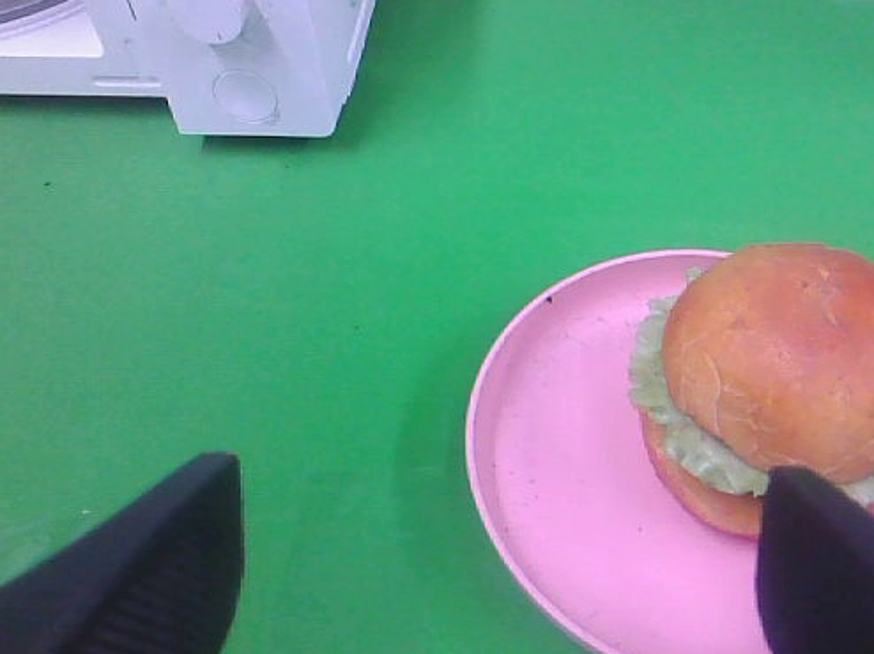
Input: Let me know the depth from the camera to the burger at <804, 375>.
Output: 11.9 inches.
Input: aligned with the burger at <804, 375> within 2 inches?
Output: No.
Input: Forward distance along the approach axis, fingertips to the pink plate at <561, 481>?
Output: 8.9 inches.
